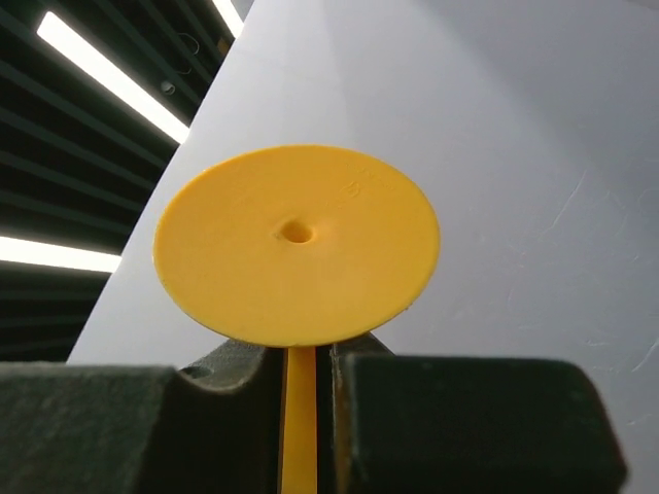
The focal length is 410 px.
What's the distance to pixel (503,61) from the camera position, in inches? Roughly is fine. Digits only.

25

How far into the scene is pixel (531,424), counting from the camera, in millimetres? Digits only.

31

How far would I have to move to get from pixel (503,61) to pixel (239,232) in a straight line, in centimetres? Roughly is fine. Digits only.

66

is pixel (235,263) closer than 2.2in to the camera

no

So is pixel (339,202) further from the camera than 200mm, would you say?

no

